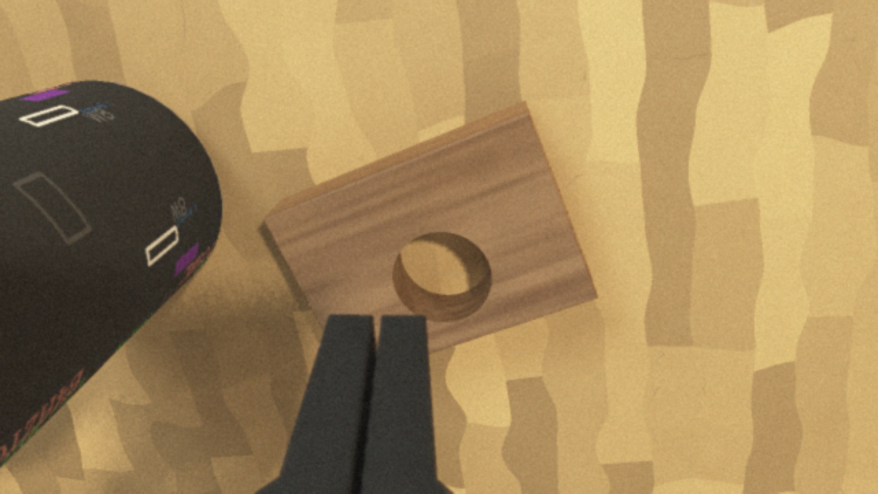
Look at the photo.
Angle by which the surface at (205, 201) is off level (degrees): 90
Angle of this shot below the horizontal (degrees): 67
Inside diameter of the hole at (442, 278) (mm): 28
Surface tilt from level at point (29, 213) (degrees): 90
